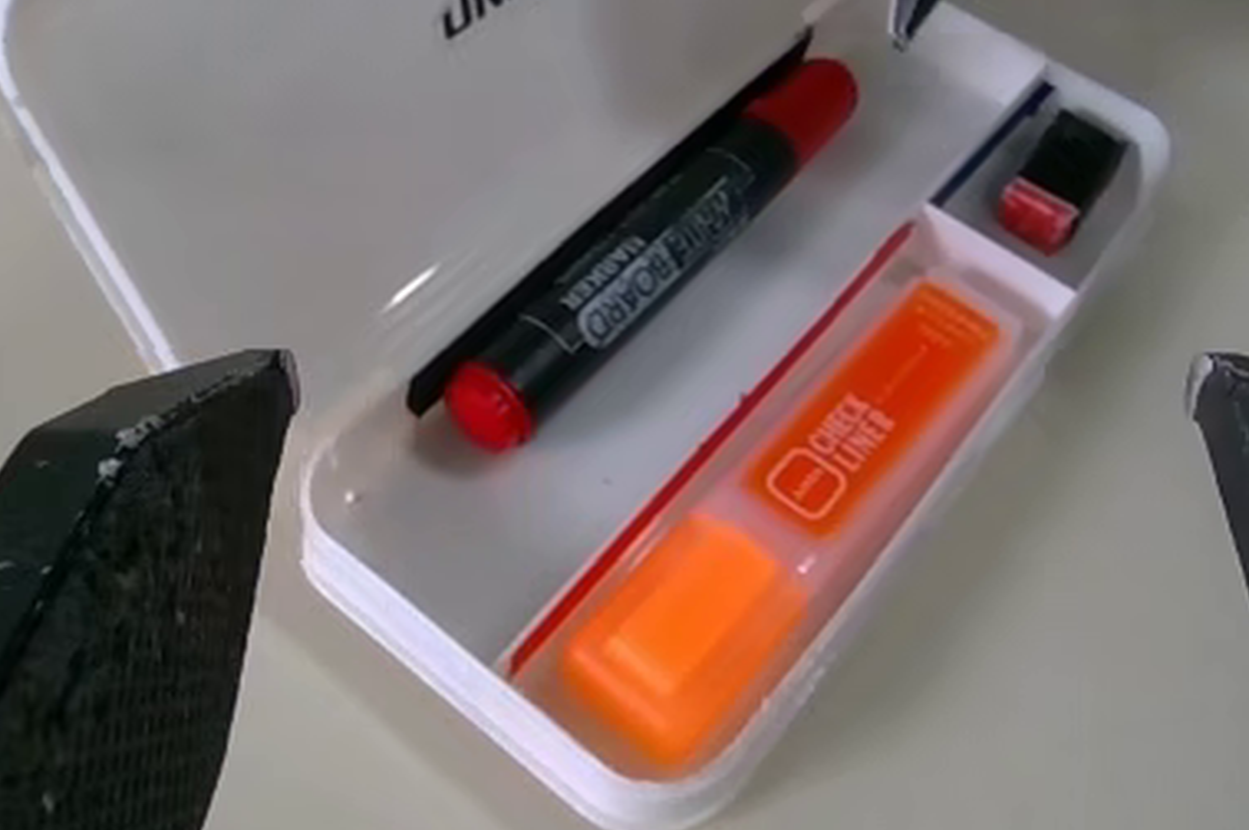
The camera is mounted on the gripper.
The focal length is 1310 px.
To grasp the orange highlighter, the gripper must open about 31 mm.
